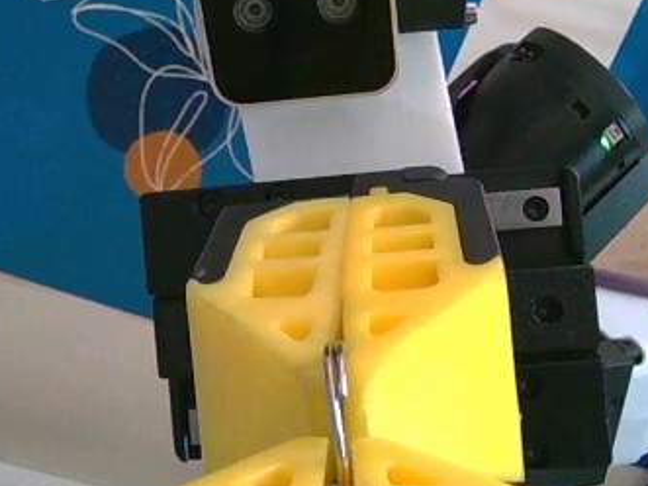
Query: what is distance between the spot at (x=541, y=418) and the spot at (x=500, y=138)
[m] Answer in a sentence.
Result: The segment joining the spot at (x=541, y=418) and the spot at (x=500, y=138) has a length of 0.101 m.
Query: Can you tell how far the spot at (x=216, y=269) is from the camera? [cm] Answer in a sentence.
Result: From the lens, the spot at (x=216, y=269) is about 12.7 cm away.
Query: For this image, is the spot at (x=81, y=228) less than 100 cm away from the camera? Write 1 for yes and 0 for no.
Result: 1
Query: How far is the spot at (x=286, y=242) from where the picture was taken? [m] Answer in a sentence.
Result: In this image, the depth of the spot at (x=286, y=242) is roughly 0.134 m.
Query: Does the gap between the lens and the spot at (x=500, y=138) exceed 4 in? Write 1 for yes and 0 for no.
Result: 1
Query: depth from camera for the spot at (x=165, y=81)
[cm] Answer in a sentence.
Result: The distance between the lens and the spot at (x=165, y=81) is 59.6 cm.
